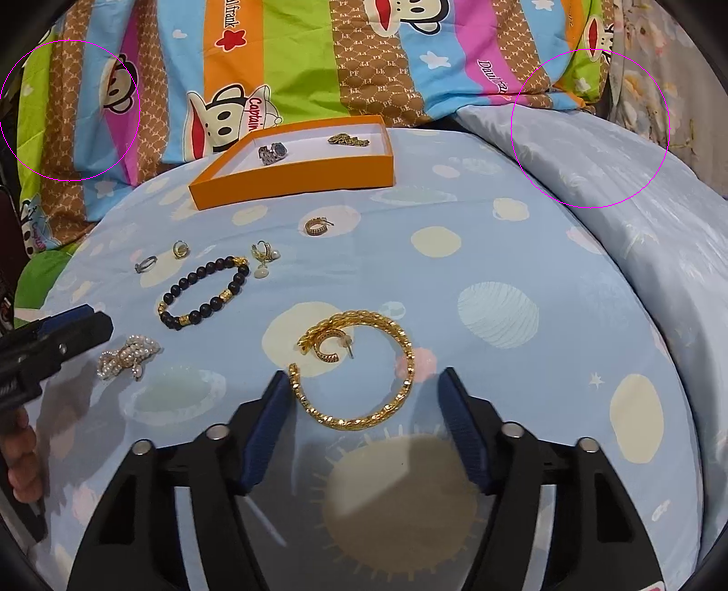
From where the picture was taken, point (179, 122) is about 40.6 cm away.
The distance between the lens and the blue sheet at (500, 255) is 17.5 cm.
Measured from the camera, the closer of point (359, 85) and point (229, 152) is point (229, 152).
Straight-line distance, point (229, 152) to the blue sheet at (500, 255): 34.4 cm.
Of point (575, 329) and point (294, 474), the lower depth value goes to point (294, 474).
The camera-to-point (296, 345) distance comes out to 14.0 cm.
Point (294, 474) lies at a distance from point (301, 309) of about 8.8 cm.
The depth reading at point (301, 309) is 15.5 cm.
